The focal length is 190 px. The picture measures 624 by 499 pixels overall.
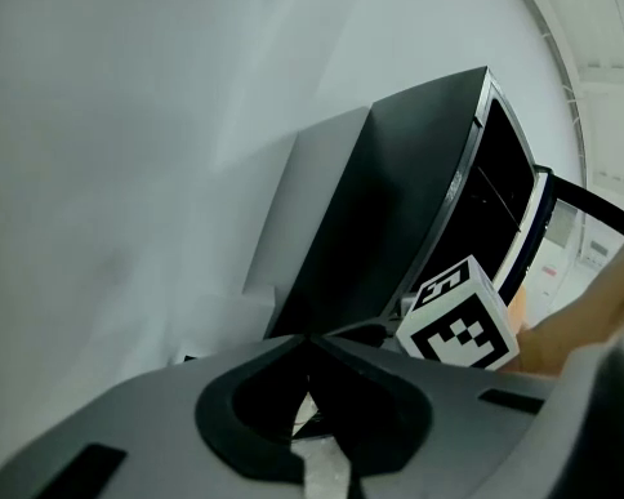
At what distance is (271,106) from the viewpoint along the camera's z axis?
1.208ft

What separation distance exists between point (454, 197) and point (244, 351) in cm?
31.3

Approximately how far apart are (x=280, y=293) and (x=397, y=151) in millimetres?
553

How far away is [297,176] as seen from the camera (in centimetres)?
52.1

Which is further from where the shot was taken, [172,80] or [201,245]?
[201,245]

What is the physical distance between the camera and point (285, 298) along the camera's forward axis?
0.684 m

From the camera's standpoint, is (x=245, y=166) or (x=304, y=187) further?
(x=304, y=187)

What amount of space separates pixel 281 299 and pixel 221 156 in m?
0.501

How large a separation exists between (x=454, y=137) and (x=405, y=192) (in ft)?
0.396

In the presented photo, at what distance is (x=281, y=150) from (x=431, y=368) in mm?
465

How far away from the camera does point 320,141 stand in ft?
1.626

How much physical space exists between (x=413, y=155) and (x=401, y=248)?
17.5cm

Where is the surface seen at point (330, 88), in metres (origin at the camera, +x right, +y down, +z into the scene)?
(0.056, -0.439, 0.437)

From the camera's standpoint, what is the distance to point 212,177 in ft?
1.282

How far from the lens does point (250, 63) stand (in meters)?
0.307

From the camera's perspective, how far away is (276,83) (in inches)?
13.70

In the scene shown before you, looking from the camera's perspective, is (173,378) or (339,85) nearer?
(173,378)

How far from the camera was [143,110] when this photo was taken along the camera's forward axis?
98mm

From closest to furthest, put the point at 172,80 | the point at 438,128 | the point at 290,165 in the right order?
1. the point at 172,80
2. the point at 438,128
3. the point at 290,165

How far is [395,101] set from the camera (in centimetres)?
38.8

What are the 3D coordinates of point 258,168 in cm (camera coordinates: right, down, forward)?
(-12.3, -18.9, 41.9)

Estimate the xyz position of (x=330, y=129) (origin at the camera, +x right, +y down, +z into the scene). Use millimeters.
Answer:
(55, -334, 488)

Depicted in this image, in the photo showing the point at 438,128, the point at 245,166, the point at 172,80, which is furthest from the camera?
the point at 245,166
